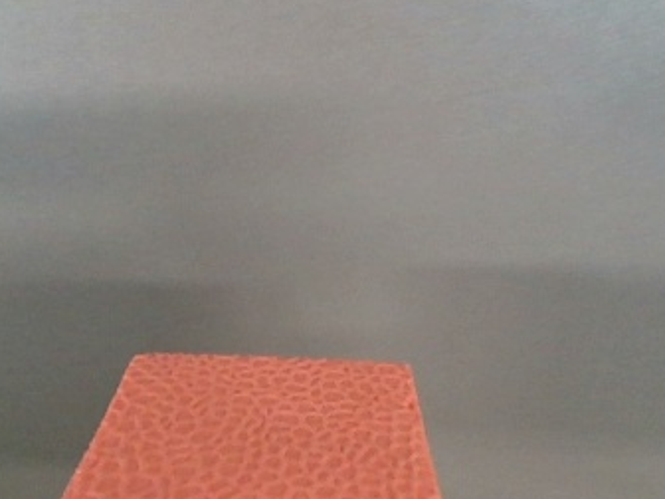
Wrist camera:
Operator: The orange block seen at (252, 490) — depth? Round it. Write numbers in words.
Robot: Twelve centimetres
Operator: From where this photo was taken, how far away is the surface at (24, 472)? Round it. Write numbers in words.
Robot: Thirty centimetres
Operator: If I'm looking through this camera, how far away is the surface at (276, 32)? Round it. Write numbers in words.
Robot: Twenty-six centimetres
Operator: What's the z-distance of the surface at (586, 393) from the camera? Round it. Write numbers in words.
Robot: Twenty-eight centimetres
